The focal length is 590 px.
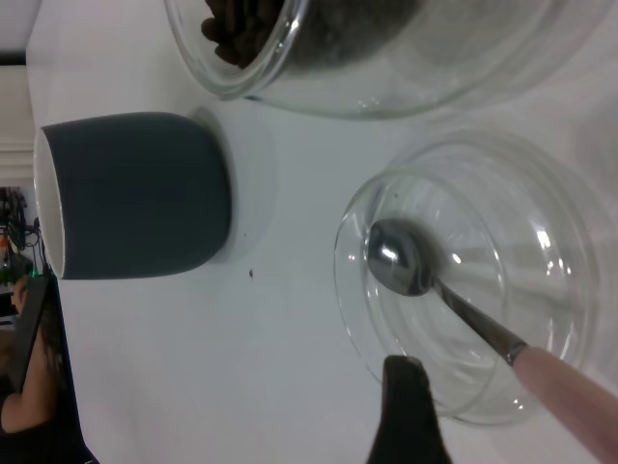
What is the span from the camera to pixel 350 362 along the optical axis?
24.5cm

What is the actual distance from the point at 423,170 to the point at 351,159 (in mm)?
40

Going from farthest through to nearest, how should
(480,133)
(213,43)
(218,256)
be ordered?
(218,256)
(480,133)
(213,43)

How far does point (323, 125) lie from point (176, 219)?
0.102 metres

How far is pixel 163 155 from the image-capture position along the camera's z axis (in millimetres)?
297

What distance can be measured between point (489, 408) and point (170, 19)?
285mm

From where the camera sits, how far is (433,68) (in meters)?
0.183

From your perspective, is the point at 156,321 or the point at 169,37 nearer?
the point at 169,37

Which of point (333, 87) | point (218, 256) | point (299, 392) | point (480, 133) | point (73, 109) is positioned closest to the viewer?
point (480, 133)

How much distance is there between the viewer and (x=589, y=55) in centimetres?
14.1

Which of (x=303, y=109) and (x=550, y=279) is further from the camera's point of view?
(x=303, y=109)

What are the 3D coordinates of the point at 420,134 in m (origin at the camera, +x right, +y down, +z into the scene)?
(0.038, -0.033, 0.192)

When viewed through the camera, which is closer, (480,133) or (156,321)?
(480,133)

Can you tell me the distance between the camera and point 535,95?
0.155m

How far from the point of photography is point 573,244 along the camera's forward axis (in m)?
0.151

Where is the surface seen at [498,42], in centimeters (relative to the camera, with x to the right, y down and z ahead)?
(5.3, -5.3, 16.1)

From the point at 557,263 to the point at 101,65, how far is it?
0.461 m

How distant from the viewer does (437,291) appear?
0.195 metres

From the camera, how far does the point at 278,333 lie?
0.971ft

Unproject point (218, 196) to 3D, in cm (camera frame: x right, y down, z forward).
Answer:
(-4.5, -2.1, 31.1)

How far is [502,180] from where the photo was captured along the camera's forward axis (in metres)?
0.167

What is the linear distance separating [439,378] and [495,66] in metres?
0.102

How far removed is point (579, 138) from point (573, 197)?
0.048 feet
